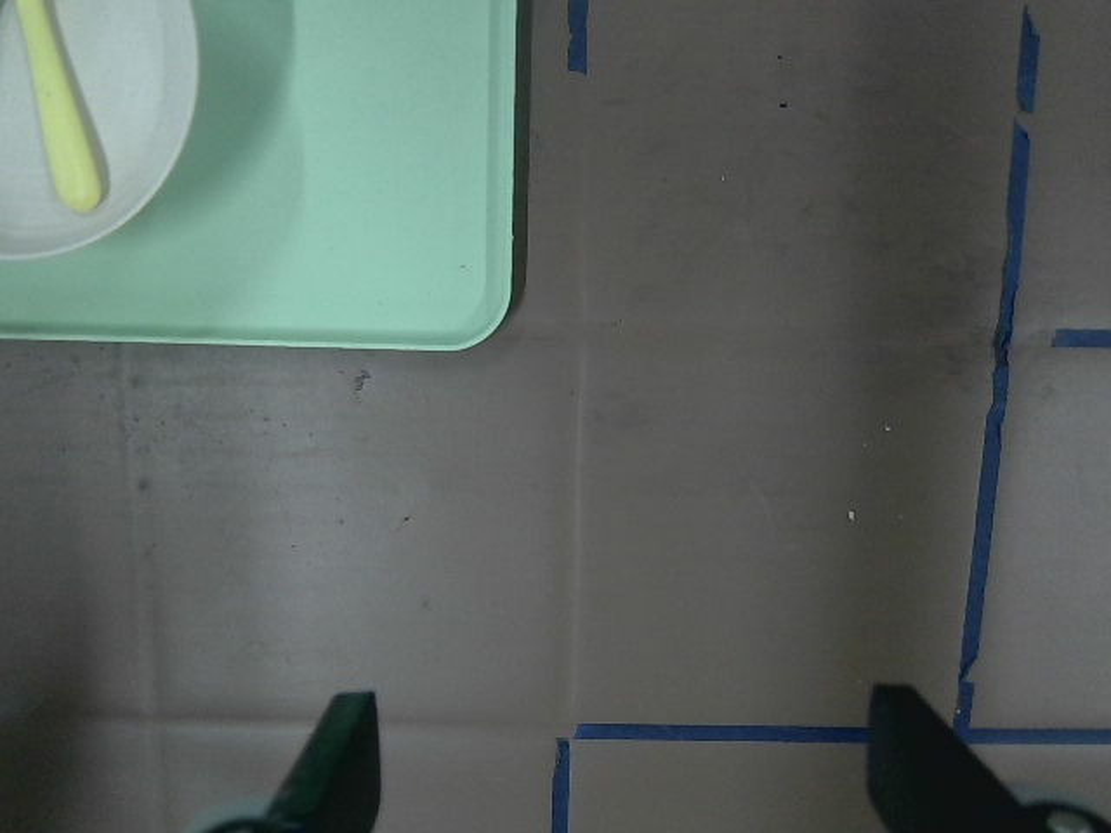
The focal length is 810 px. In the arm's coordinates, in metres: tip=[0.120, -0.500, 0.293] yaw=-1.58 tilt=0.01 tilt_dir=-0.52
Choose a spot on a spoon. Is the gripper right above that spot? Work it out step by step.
Spoon: at (75, 169)
Spot straight below the gripper: (582, 474)
Offset right in the image: about -0.261 m
Offset up in the image: about 0.170 m
Image right, in the arm's axes = (cos(yaw), sin(yaw)) = (cos(-1.58), sin(-1.58)) = (-0.009, -1.000)
Image up, in the arm's axes = (-sin(yaw), cos(yaw)) = (1.000, -0.009)
Move = offset right * image right + offset up * image up = -0.261 * (-0.009, -1.000) + 0.170 * (1.000, -0.009) = (0.172, 0.259) m
New position = tip + move = (0.120, -0.500) + (0.172, 0.259) = (0.292, -0.241) m
Length of the move = sqrt(0.172^2 + 0.259^2) = 0.311 m
Lined up (within 0.02 m)? 0.311 >= 0.02, so no
